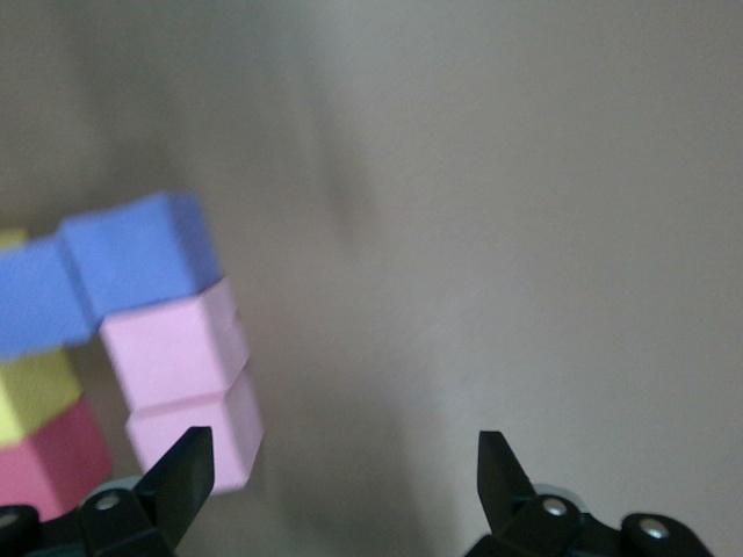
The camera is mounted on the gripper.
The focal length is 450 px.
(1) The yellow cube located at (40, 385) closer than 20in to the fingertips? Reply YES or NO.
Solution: YES
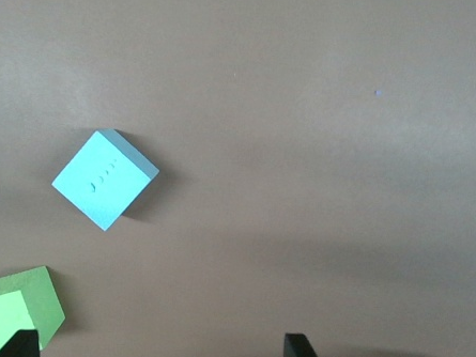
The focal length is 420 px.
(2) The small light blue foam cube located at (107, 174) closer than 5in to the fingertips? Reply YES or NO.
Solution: NO
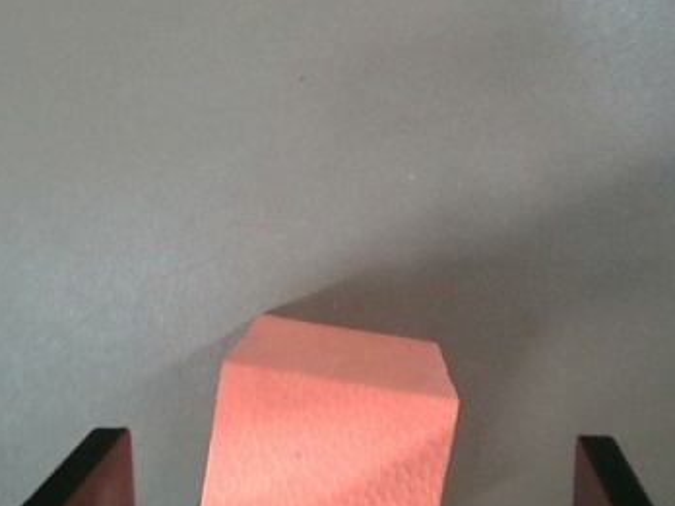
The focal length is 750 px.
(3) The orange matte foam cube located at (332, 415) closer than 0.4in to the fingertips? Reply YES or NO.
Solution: NO
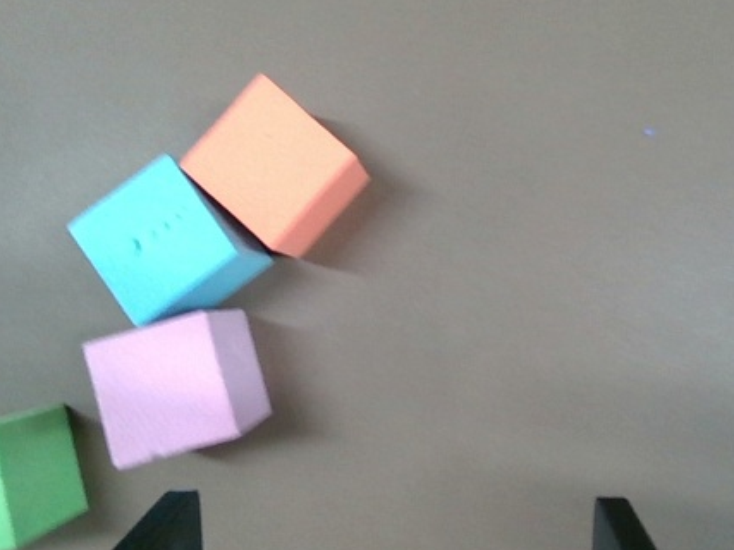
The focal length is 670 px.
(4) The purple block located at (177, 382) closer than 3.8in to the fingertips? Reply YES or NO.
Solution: NO
